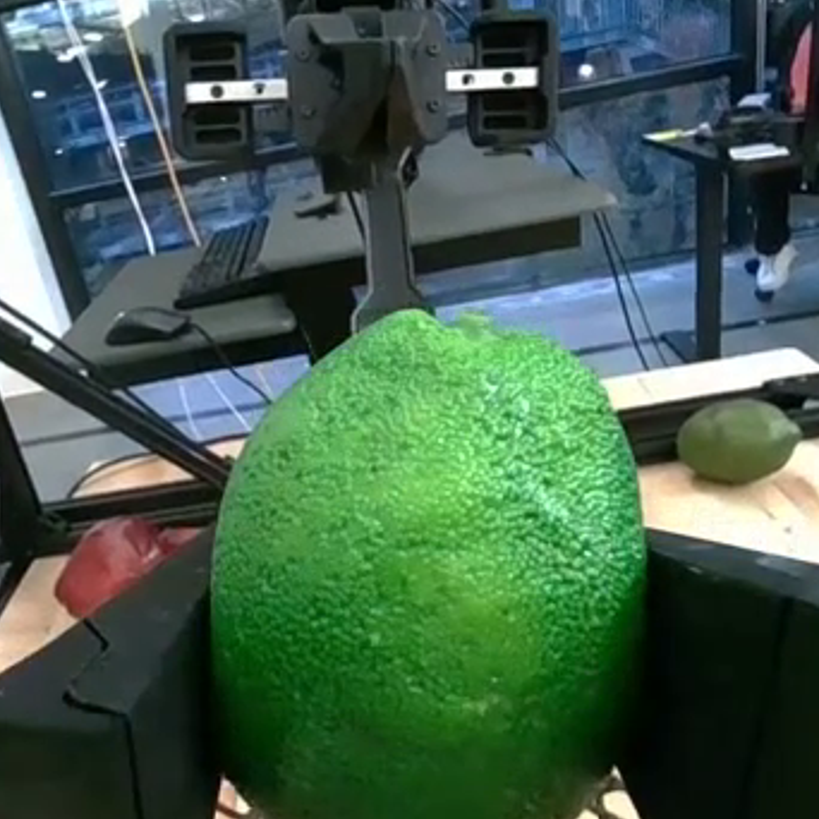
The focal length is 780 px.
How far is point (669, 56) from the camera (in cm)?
315.9
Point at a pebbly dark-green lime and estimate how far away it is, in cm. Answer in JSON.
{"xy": [432, 580], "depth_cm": 7.1}
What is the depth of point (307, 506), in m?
0.077
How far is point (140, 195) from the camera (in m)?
3.475
